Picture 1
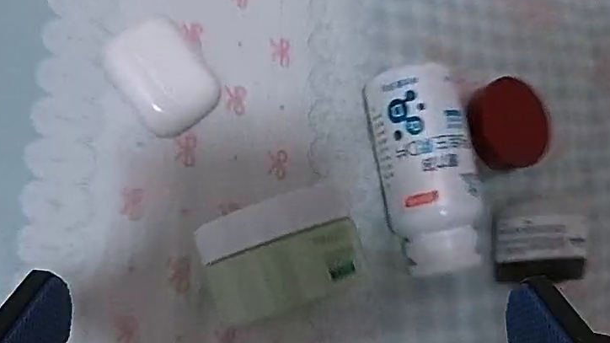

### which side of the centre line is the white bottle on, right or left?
right

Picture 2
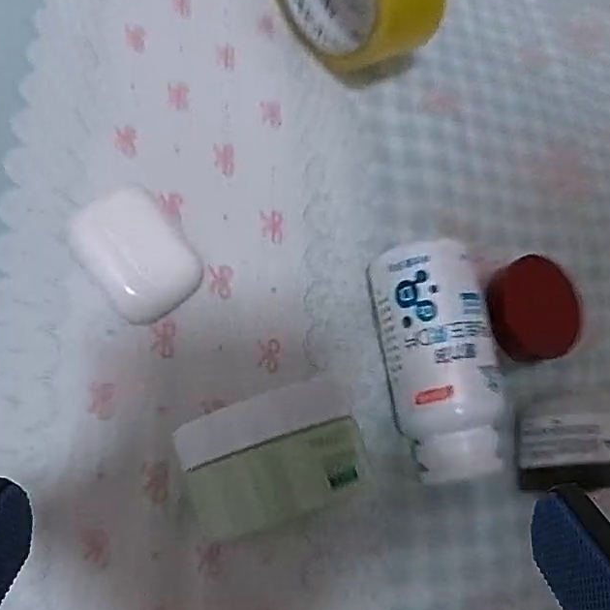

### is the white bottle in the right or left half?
right

